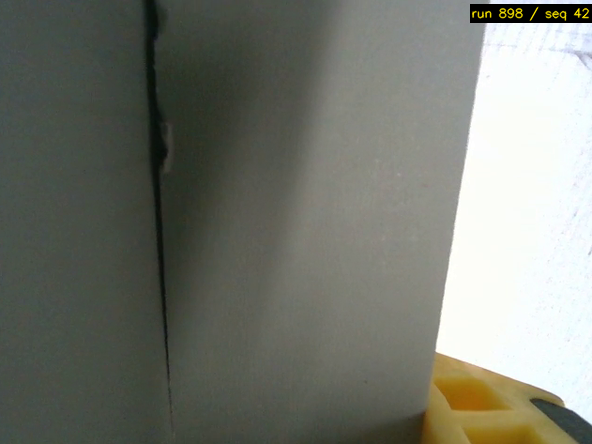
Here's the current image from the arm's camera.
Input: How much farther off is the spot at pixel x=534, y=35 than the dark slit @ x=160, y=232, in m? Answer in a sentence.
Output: Taking the dark slit @ x=160, y=232 as the reference, the spot at pixel x=534, y=35 is farther away by 0.084 m.
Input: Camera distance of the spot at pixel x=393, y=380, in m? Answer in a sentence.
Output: From the lens, the spot at pixel x=393, y=380 is about 0.061 m away.
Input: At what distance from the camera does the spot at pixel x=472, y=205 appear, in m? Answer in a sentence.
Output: The picture puts the spot at pixel x=472, y=205 at a depth of 0.152 m.
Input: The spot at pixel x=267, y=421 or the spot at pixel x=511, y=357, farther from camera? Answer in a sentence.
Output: Of the spot at pixel x=267, y=421 and the spot at pixel x=511, y=357, the one sitting further away is the spot at pixel x=511, y=357.
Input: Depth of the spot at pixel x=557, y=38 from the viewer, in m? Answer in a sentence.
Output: From where the picture was taken, the spot at pixel x=557, y=38 is about 0.137 m away.
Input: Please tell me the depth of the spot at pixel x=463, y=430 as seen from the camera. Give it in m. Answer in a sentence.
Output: The spot at pixel x=463, y=430 lies at roughly 0.057 m from the camera.
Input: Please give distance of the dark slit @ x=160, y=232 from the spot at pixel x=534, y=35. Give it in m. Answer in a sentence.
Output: The distance of the dark slit @ x=160, y=232 from the spot at pixel x=534, y=35 is about 0.155 m.
